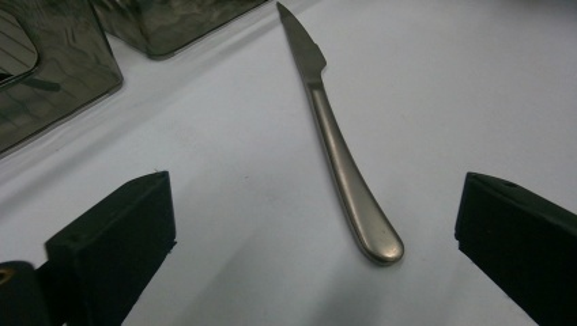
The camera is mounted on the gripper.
Say the depth of the spot at pixel (374, 250).
A) 7 cm
B) 13 cm
C) 24 cm
Answer:
B) 13 cm
Which has the larger distance to the camera, the spot at pixel (442, 313) or the spot at pixel (136, 59)?
A) the spot at pixel (442, 313)
B) the spot at pixel (136, 59)
Answer:
B) the spot at pixel (136, 59)
Estimate the camera's range to the spot at pixel (206, 156).
A) 5 cm
B) 3 cm
C) 9 cm
D) 15 cm
Answer:
D) 15 cm
depth from camera for the spot at pixel (570, 184)
A) 16 cm
B) 10 cm
C) 6 cm
D) 28 cm
Answer:
A) 16 cm
